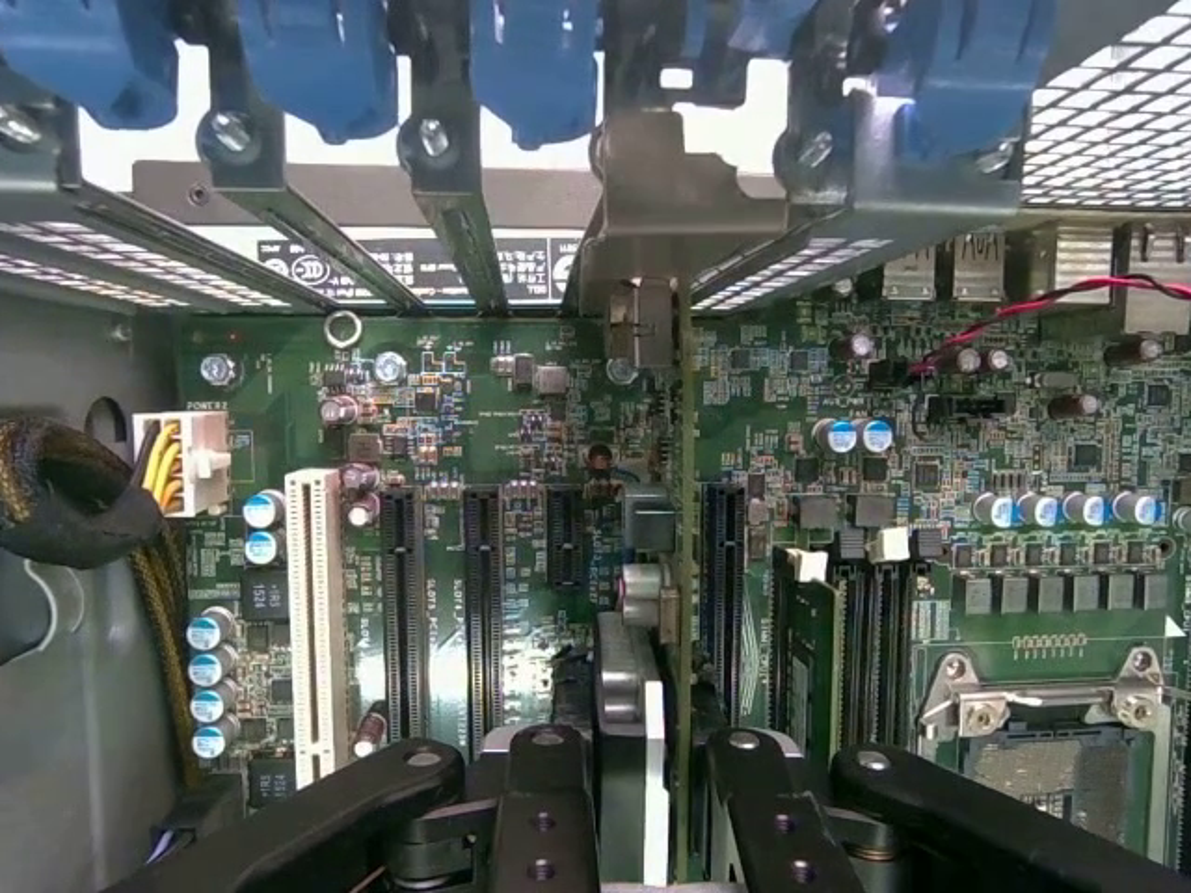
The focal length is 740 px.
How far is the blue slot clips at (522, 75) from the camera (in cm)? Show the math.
Real size ≈ 1.2 cm
Edges: (471, 75), (596, 75)
Apparent size = 596 - 471 = 125 px
Distance = focal length × real size / apparent size = 740 × 1.2 / 125 = 7.1 cm
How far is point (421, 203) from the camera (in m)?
0.083
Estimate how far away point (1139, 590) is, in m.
0.201
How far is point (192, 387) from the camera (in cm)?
17.9
